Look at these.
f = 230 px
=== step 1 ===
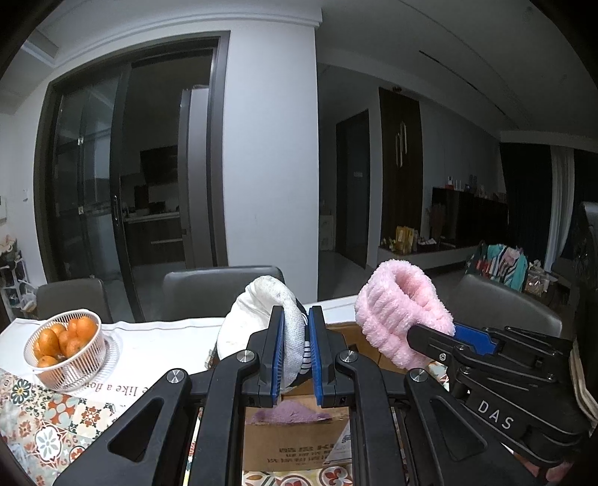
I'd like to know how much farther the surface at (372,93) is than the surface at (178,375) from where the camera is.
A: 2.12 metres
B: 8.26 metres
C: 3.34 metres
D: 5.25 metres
A: 2.12 metres
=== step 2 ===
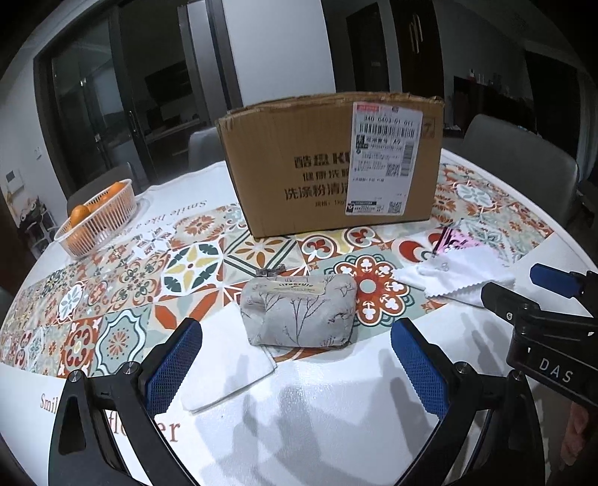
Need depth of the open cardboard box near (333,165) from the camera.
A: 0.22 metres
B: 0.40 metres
A: 0.22 metres
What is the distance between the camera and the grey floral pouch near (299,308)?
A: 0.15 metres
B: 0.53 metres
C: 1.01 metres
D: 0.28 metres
A: 0.15 metres
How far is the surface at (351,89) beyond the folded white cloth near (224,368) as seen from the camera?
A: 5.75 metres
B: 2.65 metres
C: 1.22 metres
B: 2.65 metres
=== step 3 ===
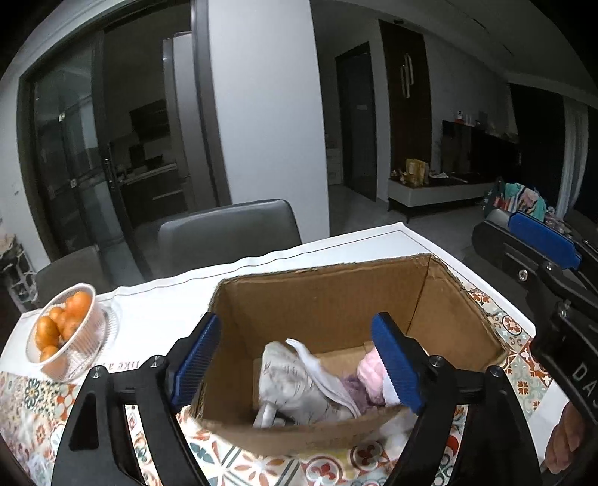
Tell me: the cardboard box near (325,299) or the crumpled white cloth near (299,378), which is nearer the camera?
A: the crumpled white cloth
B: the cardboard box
A: the crumpled white cloth
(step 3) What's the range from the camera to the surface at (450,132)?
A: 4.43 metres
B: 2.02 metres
B: 2.02 metres
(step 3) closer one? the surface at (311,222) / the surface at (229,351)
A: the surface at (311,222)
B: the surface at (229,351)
B: the surface at (229,351)
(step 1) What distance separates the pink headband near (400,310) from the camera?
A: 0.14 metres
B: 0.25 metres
A: 0.14 metres
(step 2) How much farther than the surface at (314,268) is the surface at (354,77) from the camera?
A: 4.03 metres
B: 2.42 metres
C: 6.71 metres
B: 2.42 metres
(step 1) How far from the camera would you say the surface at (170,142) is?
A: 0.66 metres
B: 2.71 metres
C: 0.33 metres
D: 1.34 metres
B: 2.71 metres
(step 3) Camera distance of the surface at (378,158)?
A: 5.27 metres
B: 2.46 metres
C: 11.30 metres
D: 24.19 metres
B: 2.46 metres
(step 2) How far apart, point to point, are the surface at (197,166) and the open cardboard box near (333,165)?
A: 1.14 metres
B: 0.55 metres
B: 0.55 metres
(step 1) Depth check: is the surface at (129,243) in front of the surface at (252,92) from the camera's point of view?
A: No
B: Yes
A: No
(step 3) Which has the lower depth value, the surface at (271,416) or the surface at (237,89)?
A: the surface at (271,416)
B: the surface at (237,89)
A: the surface at (271,416)
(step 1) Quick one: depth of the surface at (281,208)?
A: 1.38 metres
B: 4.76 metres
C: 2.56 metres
A: 1.38 metres
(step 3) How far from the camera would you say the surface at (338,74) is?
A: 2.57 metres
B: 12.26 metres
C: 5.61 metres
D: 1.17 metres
A: 2.57 metres
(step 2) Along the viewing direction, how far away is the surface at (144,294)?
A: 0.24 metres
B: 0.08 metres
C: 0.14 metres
A: 0.24 metres
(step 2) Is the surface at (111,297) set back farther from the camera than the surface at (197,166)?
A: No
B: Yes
A: No
